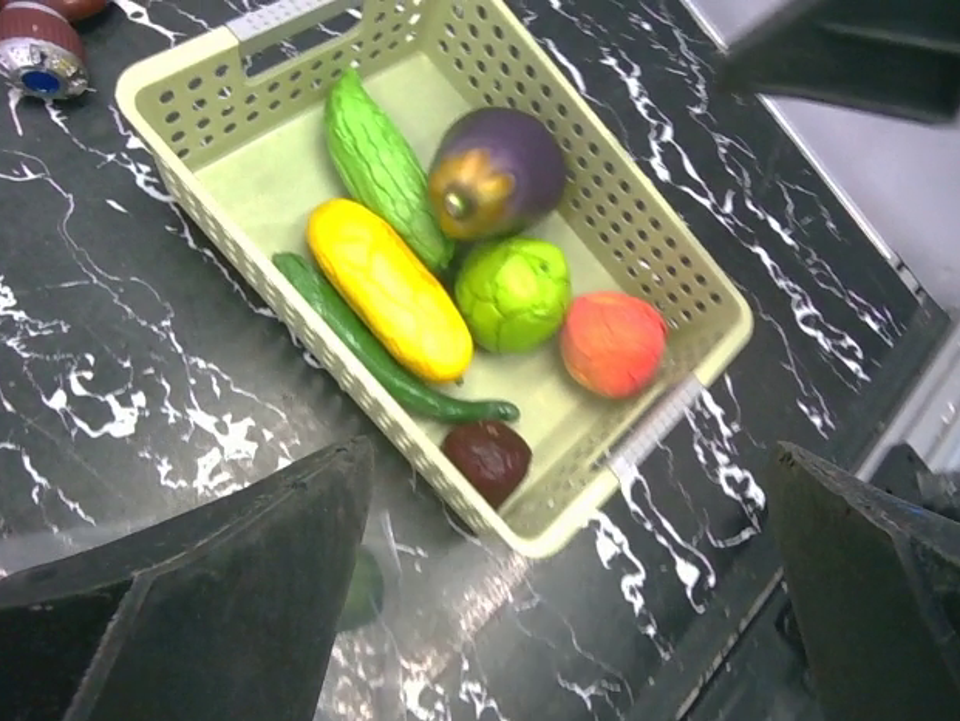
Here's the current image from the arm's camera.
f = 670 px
If the photo were rotated 180 degrees, which side of the bumpy green cucumber would the red-orange tomato at (x=611, y=344) be on, left or right?
Left
If the gripper were directly over the bumpy green cucumber but should be over the red-orange tomato at (x=611, y=344), which way should it shift to correct the error, right or left?
Right
If the photo is cropped starting at the lower edge, would the red-orange tomato at (x=611, y=344) be removed before the purple eggplant?
Yes
